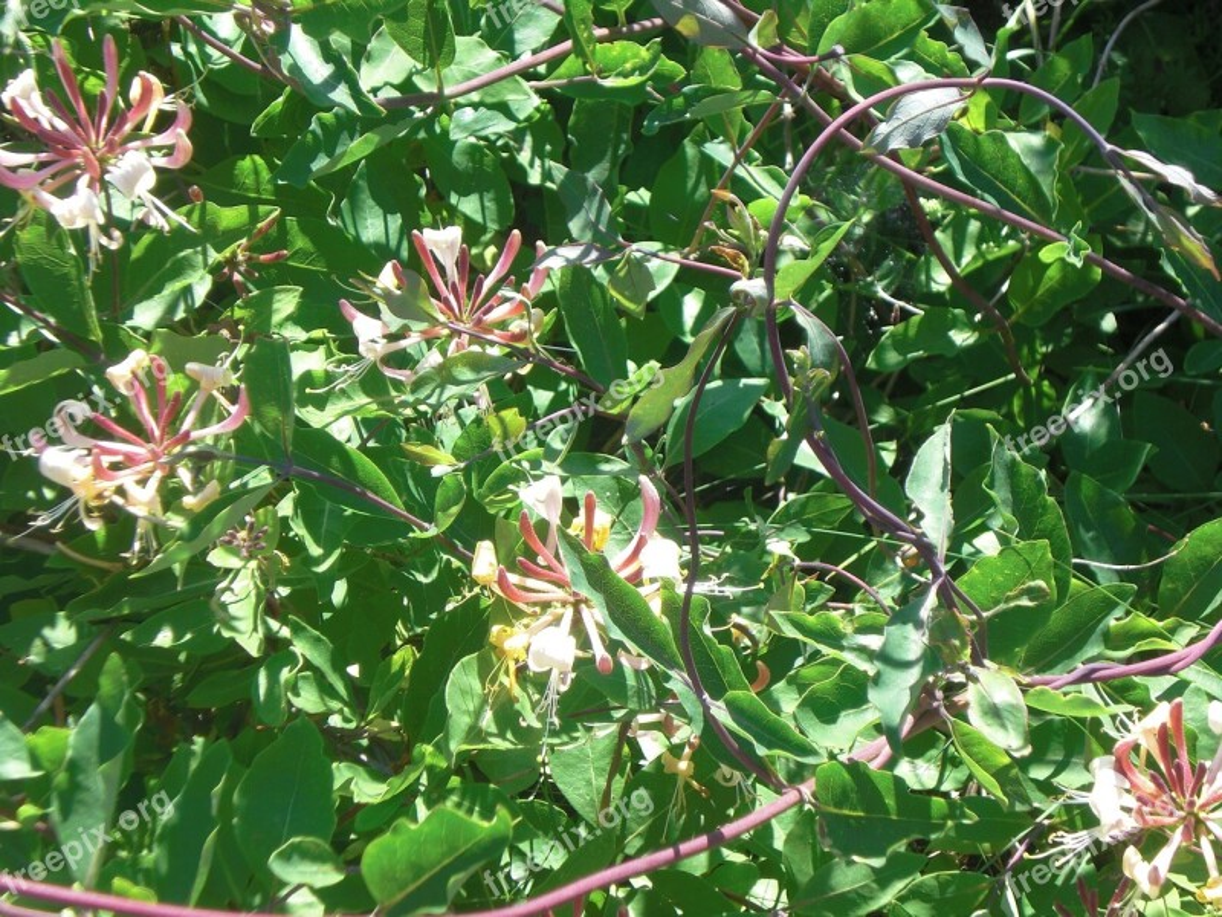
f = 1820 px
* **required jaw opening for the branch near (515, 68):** 0.4 cm
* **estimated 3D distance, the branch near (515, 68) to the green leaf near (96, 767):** 25.4 cm
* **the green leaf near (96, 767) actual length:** 5.7 cm
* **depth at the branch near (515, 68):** 58.4 cm
